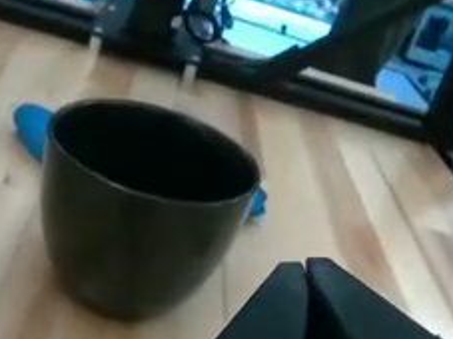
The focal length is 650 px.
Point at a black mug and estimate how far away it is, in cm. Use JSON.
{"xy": [108, 200], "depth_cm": 28.9}
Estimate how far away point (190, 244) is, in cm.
30.7
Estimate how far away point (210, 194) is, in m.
0.374
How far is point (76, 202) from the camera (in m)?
0.298
